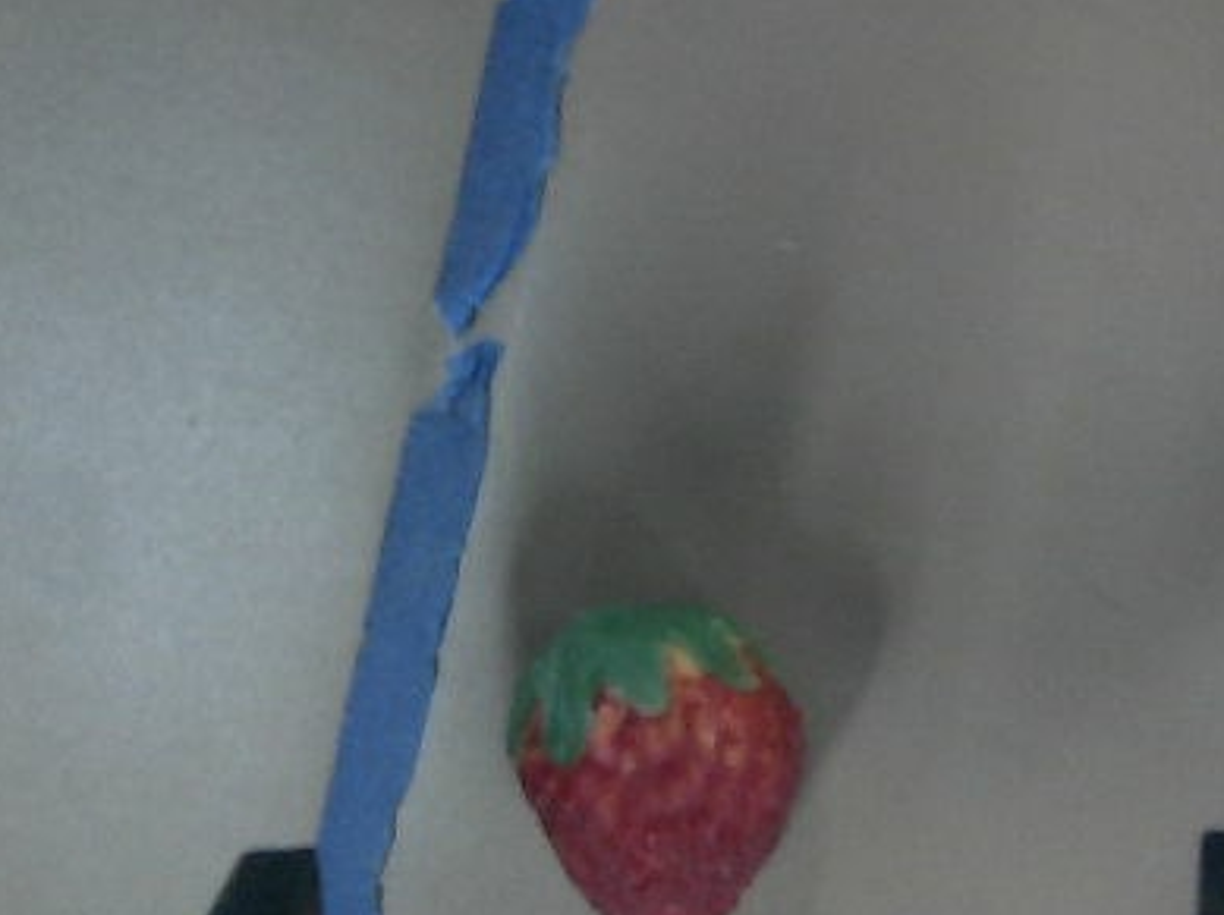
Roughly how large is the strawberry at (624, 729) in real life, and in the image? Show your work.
Physical size ≈ 3.1 cm
Opposite edges: (547, 652), (760, 865)
Apparent size = √((760 − 547)² + (865 − 652)²) = 301 px
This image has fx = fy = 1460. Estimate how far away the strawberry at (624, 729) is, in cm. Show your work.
Depth = focal length × physical size ÷ apparent size = 1460 × 3.1 ÷ 301 = 15.0 cm
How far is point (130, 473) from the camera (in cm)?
17.1
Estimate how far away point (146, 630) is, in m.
0.17
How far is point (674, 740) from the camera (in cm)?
14.7
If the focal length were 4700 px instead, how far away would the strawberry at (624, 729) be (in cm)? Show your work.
Depth = focal length × physical size ÷ apparent size = 4700 × 3.1 ÷ 301 = 48.4 cm
